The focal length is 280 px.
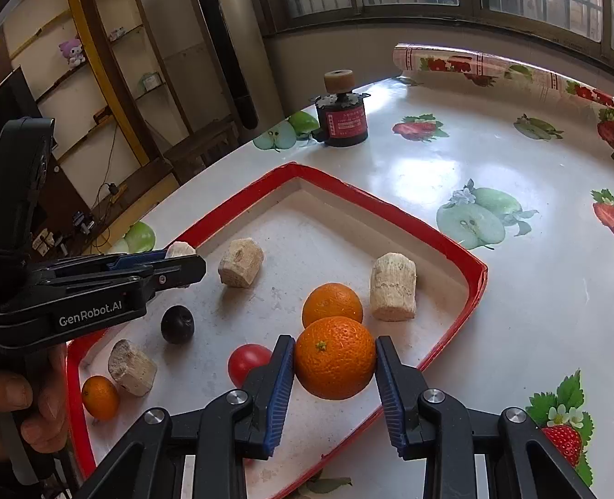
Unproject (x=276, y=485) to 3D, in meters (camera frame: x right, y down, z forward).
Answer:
(-0.020, 0.126, 0.113)

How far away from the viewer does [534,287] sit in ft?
0.491

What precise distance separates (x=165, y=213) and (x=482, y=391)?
1.109ft

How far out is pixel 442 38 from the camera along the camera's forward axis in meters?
0.895

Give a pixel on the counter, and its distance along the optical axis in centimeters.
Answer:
[508,175], 23.0 centimeters

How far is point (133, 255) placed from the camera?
0.585 ft

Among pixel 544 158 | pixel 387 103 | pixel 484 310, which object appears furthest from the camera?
pixel 387 103

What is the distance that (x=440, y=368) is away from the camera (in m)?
0.138

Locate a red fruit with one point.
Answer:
[248,362]

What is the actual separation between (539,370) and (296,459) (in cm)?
15.2

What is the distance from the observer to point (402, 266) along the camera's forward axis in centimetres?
15.8

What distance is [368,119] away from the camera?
370mm

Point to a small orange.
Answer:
(100, 397)

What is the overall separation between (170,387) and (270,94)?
198.4 centimetres

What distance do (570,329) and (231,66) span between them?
6.365ft

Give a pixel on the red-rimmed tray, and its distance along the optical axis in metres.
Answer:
[454, 249], 0.157 metres

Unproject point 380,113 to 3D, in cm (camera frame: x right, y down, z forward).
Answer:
(10.5, -20.7, 37.9)

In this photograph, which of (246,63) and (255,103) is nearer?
(246,63)

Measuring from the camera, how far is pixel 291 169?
0.862 feet

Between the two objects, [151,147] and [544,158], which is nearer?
[544,158]

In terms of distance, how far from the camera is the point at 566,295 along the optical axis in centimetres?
13.6
